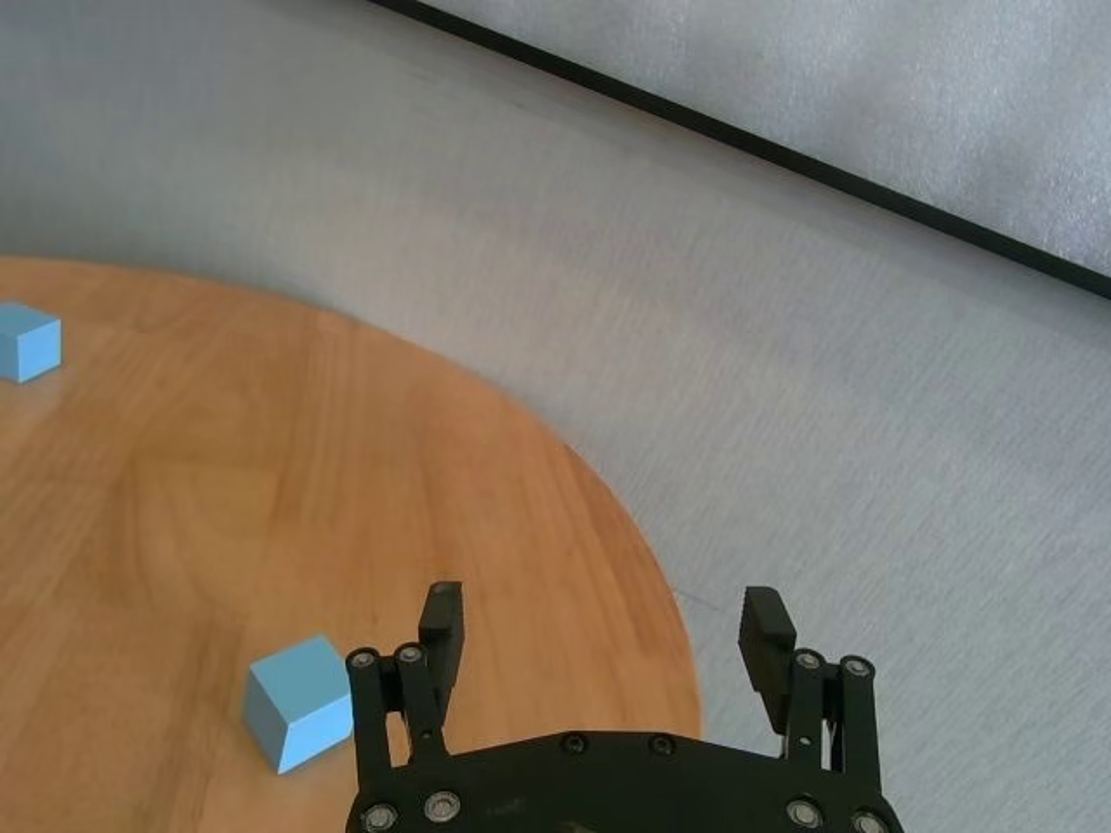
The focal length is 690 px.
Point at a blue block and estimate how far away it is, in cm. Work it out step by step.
Location: (299, 689)
Edges: (274, 655), (325, 748)
Span in pixels = sqrt((325 - 274)^2 + (748 - 655)^2) = 106 px
Real span: about 4.0 cm
Distance = focal length * real span / span in pixels = 690 * 4.0 / 106 = 26.0 cm
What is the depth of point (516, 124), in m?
0.498
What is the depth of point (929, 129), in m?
0.411
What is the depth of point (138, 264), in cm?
63.9
